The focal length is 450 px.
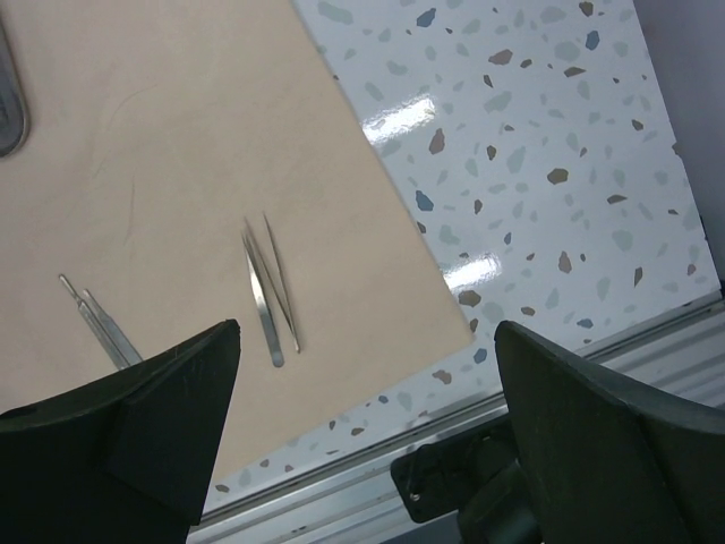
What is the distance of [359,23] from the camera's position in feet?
1.229

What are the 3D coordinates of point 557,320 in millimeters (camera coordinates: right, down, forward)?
(177, 39, 422)

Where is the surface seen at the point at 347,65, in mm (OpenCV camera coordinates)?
(-21, -183, 380)

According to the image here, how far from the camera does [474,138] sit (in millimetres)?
393

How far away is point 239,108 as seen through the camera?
381 mm

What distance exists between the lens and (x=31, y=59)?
0.369m

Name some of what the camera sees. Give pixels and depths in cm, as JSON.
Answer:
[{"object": "tweezers", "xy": [267, 319], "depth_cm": 41.2}, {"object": "table", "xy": [543, 136], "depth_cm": 39.4}]

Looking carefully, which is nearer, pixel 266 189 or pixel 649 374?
pixel 266 189

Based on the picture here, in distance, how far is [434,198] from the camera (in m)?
0.401

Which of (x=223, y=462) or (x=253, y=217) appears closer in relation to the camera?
(x=253, y=217)

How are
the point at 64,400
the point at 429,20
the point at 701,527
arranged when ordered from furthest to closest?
the point at 429,20, the point at 64,400, the point at 701,527

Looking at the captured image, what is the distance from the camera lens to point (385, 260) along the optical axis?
0.407m

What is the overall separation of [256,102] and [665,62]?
0.357 m

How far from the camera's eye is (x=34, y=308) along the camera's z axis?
404 mm

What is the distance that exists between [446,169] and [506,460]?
26.4 centimetres

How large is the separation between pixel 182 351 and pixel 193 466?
0.093 ft

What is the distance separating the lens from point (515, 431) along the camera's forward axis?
0.129 m

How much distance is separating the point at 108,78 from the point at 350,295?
27.8 centimetres
